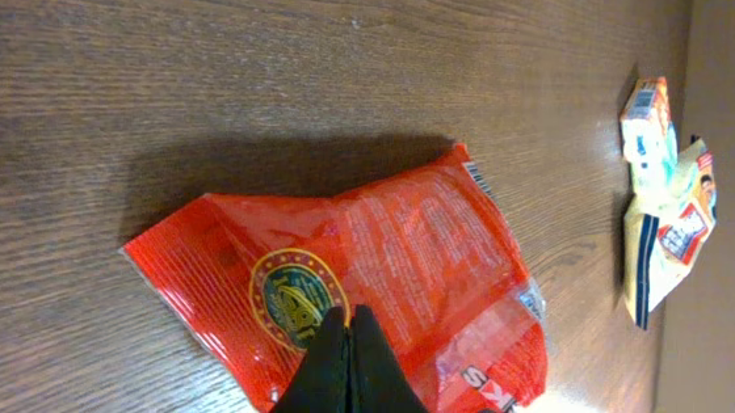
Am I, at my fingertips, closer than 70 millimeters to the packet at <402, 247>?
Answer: Yep.
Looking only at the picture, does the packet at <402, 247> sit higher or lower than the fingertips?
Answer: Higher.
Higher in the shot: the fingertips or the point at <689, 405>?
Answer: The fingertips.
